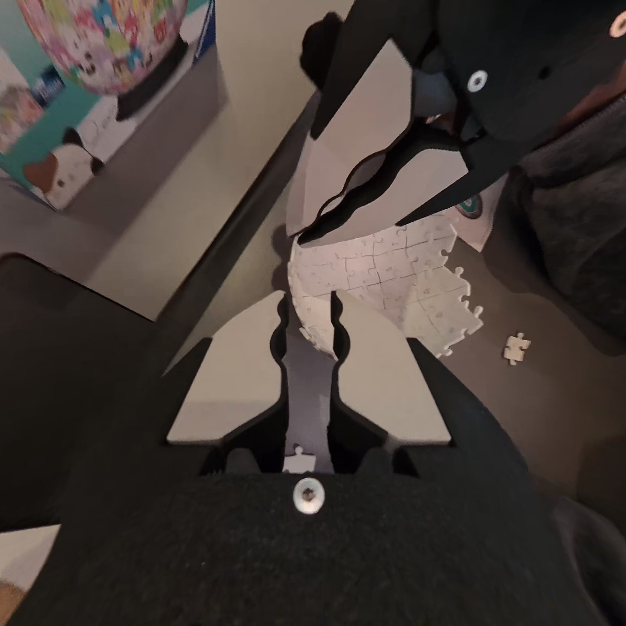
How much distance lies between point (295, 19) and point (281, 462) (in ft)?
1.298

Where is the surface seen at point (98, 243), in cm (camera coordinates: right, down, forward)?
(-14.7, -4.7, 18.0)

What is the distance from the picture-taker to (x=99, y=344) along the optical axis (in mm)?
174

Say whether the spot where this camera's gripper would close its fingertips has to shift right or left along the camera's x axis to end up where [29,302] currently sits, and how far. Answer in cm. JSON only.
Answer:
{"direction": "left", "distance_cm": 17.6}

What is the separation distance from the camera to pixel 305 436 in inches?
8.31

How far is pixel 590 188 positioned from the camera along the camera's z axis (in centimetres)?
20.3

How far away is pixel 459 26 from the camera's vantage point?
8.5 cm

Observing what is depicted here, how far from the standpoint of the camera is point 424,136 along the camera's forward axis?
0.115m

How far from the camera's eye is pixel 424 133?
116 mm

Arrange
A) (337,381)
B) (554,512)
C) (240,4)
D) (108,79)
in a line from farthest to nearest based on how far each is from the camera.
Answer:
1. (554,512)
2. (240,4)
3. (108,79)
4. (337,381)

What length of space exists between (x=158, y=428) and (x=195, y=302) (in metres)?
0.145

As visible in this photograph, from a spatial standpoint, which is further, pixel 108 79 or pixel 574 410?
pixel 574 410

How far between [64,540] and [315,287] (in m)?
0.178

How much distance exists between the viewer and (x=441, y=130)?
120 millimetres

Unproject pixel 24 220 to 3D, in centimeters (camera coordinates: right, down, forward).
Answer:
(-18.5, -5.9, 16.8)

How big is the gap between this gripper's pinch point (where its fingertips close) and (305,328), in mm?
40

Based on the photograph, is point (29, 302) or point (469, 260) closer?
point (29, 302)

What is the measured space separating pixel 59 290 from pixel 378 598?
0.225m

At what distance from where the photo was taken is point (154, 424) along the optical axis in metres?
0.065

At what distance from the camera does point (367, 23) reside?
0.286 feet

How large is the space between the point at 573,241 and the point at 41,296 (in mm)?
427

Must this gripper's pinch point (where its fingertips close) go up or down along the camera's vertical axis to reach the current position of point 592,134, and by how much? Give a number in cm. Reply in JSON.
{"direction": "up", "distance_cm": 11.2}

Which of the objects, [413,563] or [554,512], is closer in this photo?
[413,563]

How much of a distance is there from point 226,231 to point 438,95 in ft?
0.518

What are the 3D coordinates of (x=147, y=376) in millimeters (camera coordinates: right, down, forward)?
(-114, 43, 181)

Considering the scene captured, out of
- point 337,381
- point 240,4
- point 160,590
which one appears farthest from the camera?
point 240,4

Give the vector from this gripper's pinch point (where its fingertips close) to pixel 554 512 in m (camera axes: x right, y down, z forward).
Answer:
(0.256, 0.219, 0.133)
